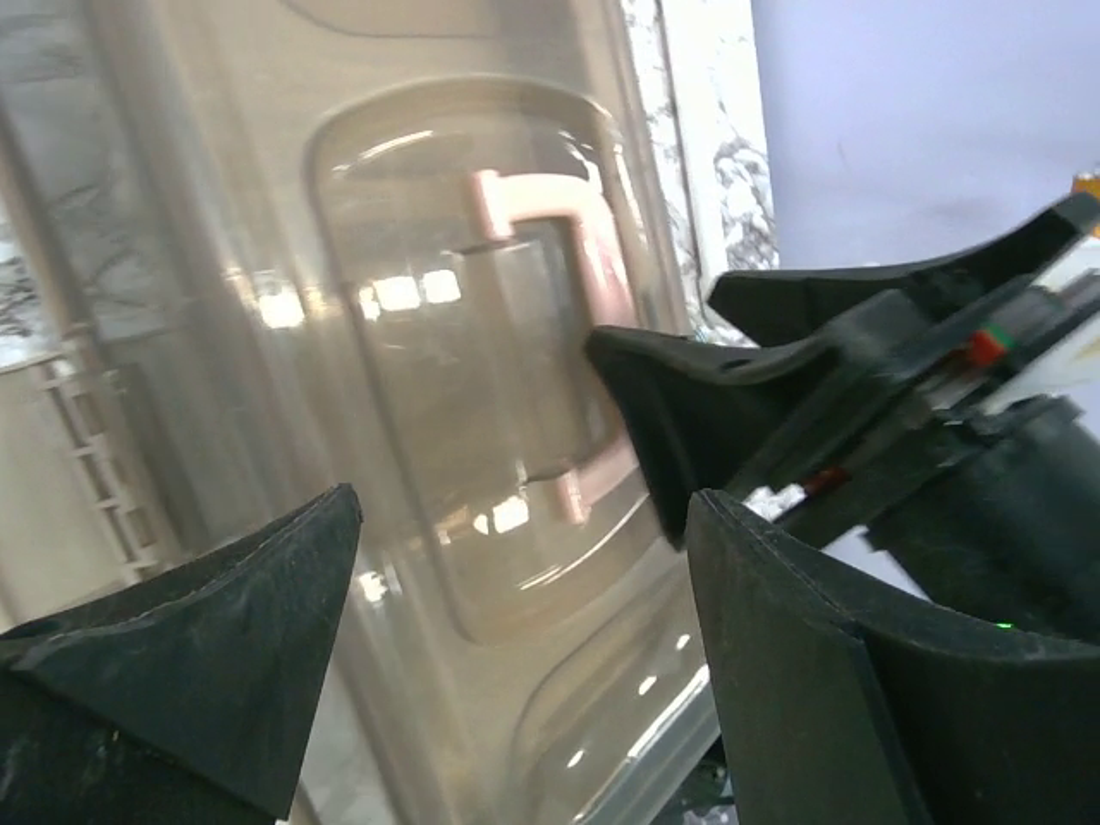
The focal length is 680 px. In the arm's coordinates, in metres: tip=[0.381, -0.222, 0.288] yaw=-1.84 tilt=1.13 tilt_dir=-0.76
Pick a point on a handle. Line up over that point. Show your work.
Handle: pixel (506, 198)
Spot straight below the gripper: (384, 495)
Error right in the picture: about 0.038 m
Error up in the picture: about 0.093 m
Picture right, in the arm's axes = (cos(yaw), sin(yaw)) = (cos(-1.84), sin(-1.84)) = (-0.266, -0.964)
Picture up, in the arm's axes = (-sin(yaw), cos(yaw)) = (0.964, -0.266)
Move = error right * picture right + error up * picture up = 0.038 * (-0.266, -0.964) + 0.093 * (0.964, -0.266) = (0.080, -0.061) m
New position = tip + move = (0.381, -0.222) + (0.080, -0.061) = (0.461, -0.283) m
Distance to move = sqrt(0.080^2 + (-0.061)^2) = 0.101 m
Lined up before moving (within 0.02 m)? 0.101 >= 0.02, so no
